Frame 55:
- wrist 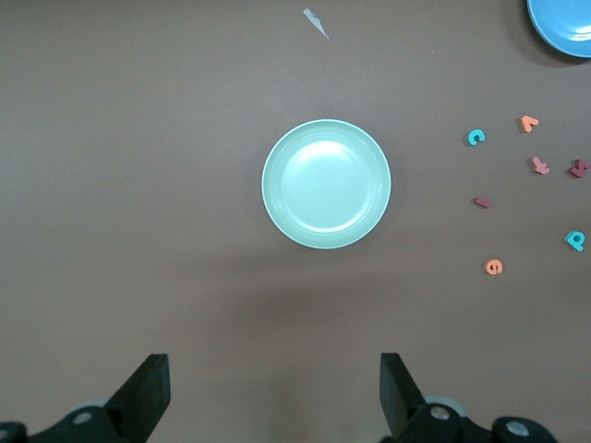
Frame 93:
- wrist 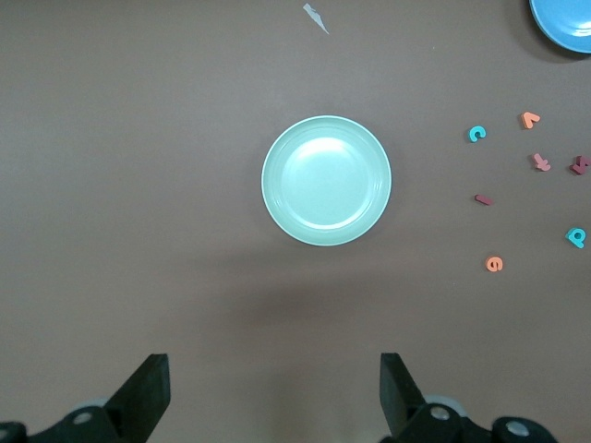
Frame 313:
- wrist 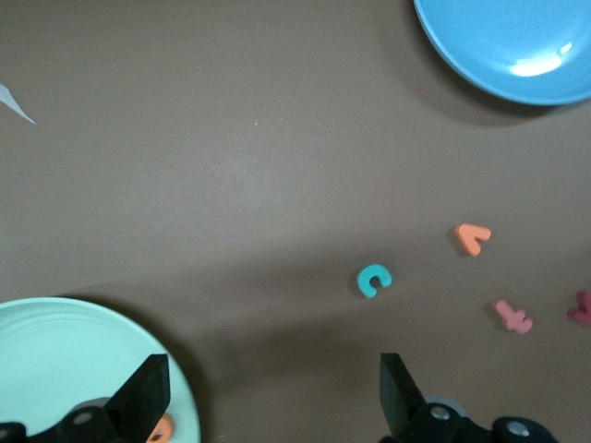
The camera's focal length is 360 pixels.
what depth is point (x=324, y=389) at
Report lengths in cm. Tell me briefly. Relative to the camera, point (x=324, y=389) sits at a depth of 27.2 cm.
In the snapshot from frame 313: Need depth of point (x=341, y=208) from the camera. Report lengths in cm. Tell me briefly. The range from the camera to point (x=341, y=208) is 27.4 cm.
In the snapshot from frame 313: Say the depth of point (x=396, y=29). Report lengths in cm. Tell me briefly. Point (x=396, y=29) sits 27.8 cm from the camera.
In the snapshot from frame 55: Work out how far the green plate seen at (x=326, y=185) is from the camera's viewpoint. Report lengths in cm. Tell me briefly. The depth of the green plate seen at (x=326, y=185) is 56.7 cm.
